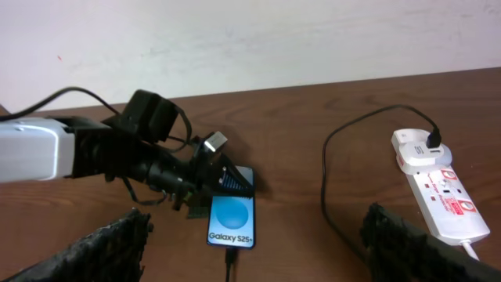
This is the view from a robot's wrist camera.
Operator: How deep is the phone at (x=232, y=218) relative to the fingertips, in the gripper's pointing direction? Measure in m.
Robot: ~0.245 m
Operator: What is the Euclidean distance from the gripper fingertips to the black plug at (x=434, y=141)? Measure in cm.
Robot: ~40.7 cm
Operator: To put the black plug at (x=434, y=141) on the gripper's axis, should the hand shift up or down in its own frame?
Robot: Down
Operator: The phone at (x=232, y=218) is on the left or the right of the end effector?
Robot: Left
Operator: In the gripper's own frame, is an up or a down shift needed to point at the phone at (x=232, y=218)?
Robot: Down
